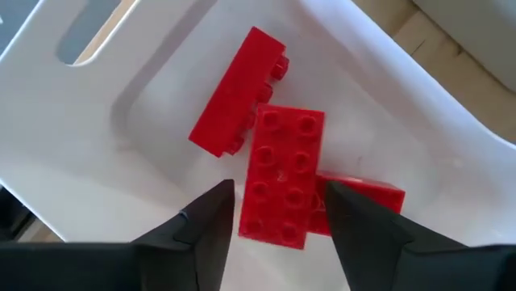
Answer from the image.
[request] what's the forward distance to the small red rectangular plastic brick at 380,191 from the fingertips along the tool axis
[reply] It's 0.010 meters.
